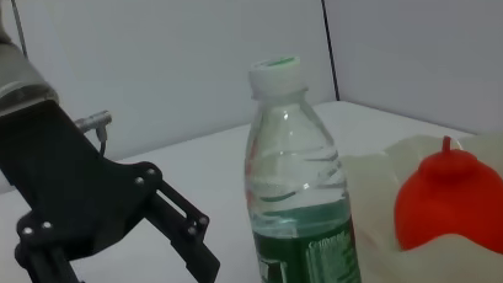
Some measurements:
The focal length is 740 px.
**Width across the cap, please. (in millimeters) Reply in plain English.**
Close to 28mm.

**The cap — depth? (in millimeters) Reply in plain English.**
Roughly 413mm from the viewpoint.

**How far from the camera would you say the bottle is? (in millimeters) Reply in plain English.**
The depth is 414mm.

